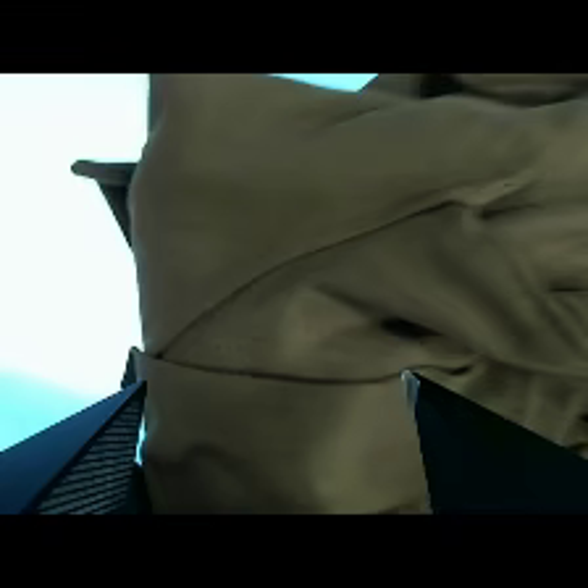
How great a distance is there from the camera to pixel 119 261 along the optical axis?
24.3cm

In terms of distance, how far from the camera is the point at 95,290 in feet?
0.792

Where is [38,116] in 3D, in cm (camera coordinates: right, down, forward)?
(-9.0, -7.1, 23.9)

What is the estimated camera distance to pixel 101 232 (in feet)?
0.794

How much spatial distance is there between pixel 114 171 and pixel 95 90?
3.4 centimetres

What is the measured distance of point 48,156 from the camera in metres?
0.240

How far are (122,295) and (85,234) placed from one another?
27 mm

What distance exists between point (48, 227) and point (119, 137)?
4.4 cm

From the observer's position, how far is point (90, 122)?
0.242 metres

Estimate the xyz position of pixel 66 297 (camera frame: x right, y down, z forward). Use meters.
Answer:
(-0.079, -0.002, 0.240)

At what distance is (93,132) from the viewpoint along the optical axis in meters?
0.242

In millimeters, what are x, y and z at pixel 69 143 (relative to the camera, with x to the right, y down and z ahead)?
(-78, -62, 241)

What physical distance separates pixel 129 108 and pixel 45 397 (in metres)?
0.115

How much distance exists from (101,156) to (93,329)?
6.7 centimetres

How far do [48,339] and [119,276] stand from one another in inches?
1.40

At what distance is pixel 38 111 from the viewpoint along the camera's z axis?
0.239 metres

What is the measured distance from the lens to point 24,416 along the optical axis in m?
0.236

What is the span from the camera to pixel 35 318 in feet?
0.781
